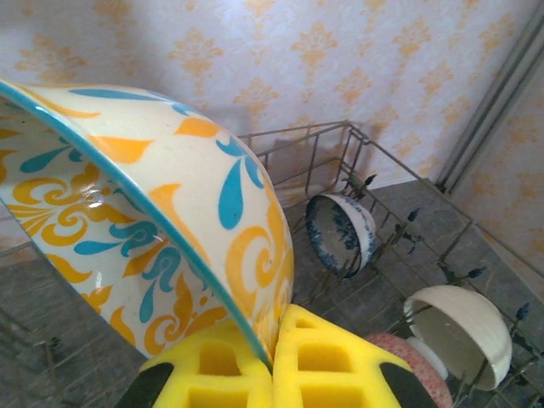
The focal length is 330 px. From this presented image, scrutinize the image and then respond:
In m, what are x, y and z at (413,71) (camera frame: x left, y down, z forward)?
(-0.201, -0.188, 0.481)

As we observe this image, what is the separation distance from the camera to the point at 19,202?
0.124m

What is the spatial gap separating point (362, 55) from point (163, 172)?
439 millimetres

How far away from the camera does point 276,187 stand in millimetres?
561

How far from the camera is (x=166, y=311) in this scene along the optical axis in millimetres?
144

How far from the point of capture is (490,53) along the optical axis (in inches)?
19.73

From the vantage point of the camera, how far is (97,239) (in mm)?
143

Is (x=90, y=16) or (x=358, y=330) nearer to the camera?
(x=90, y=16)

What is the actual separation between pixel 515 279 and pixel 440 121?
28.8 cm

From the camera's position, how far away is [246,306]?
0.210ft

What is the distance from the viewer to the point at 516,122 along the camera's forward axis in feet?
1.807

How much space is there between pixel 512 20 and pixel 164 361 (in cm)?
61.4

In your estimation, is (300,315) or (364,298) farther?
(364,298)

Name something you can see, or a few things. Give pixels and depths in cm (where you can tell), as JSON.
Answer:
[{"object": "blue bowl", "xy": [340, 229], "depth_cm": 49.1}, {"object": "yellow-and-blue bowl", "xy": [127, 212], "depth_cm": 14.6}, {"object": "white bowl", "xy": [459, 331]}]

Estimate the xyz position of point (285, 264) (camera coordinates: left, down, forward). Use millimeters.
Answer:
(-3, 17, 88)

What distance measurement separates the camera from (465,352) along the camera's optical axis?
0.386 meters

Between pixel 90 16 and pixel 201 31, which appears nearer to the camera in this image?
pixel 90 16

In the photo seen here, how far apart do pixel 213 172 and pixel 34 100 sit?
1.31 inches
